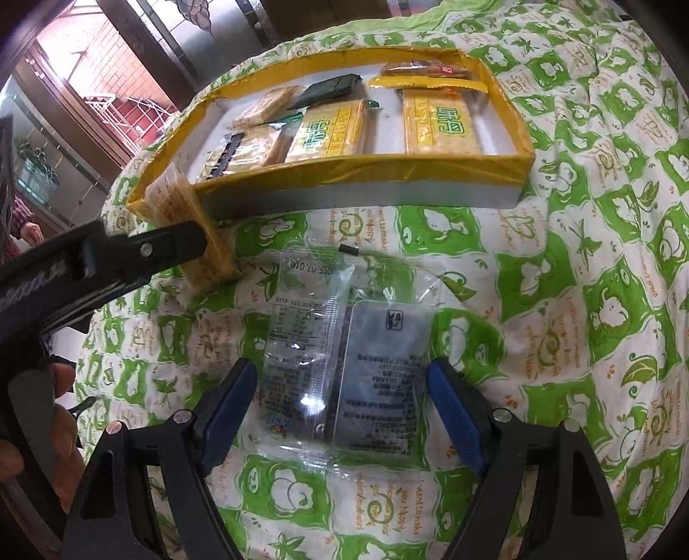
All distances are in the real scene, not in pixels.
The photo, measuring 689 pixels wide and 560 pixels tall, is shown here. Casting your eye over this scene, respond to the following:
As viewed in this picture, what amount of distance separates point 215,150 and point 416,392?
0.23 meters

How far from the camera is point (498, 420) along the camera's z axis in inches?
2.58

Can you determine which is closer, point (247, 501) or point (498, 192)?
point (247, 501)

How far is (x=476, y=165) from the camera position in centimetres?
10.0

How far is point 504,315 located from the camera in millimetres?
102

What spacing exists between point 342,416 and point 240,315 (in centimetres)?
7.8

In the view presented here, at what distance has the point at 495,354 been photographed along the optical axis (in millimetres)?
94

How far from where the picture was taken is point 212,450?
0.209 feet

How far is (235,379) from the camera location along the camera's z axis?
91 mm

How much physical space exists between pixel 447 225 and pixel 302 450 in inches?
5.20

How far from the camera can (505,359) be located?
9.1 centimetres

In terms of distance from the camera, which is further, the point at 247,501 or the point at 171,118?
the point at 171,118

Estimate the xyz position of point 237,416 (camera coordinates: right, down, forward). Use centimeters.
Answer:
(-3.9, 4.8, 8.6)

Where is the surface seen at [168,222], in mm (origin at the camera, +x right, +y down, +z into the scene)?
(-106, -41, 132)

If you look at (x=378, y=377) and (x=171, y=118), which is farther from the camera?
(x=171, y=118)

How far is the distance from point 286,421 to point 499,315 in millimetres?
103

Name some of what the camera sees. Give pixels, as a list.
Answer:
- clear wrapper (345, 366)

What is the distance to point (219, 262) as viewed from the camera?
0.453ft
